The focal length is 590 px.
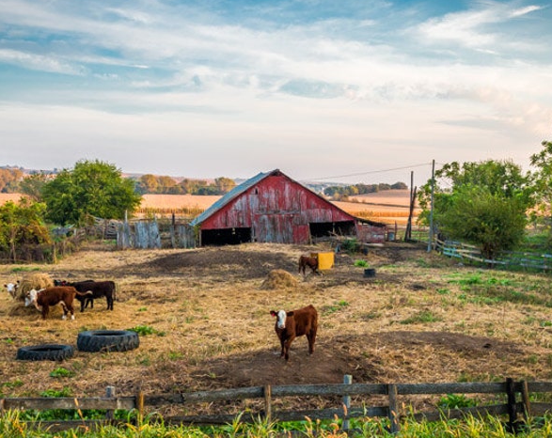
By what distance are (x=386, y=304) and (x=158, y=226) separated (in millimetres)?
29795

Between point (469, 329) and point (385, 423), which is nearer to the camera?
point (385, 423)

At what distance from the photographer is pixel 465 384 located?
7.97 metres

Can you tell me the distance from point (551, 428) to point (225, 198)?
4444 cm

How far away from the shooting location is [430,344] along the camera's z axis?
14192 millimetres

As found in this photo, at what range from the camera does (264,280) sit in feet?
84.3

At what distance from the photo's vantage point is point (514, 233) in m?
37.3

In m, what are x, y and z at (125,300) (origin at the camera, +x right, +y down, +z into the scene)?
(-5.61, 3.04, 22.16)

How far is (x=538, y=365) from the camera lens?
12.6 metres

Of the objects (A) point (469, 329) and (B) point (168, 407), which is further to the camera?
(A) point (469, 329)

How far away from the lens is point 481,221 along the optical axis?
3719cm

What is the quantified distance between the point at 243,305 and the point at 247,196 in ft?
92.0

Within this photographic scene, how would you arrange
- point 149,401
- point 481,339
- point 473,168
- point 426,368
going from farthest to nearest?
point 473,168 → point 481,339 → point 426,368 → point 149,401

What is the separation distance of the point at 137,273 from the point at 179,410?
21.2 metres

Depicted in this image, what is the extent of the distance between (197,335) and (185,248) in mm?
29668

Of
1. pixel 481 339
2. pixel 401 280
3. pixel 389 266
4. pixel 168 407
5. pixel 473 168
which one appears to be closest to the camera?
pixel 168 407

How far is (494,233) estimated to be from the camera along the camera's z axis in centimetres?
3694

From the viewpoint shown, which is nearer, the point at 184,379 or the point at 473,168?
the point at 184,379

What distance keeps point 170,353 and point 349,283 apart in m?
13.2

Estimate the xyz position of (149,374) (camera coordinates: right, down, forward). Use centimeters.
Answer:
(-257, 315, 1200)

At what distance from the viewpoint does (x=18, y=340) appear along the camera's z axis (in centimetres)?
1522

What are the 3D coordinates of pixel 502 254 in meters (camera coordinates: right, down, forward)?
(14.61, 2.28, 37.82)

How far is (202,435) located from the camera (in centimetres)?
744
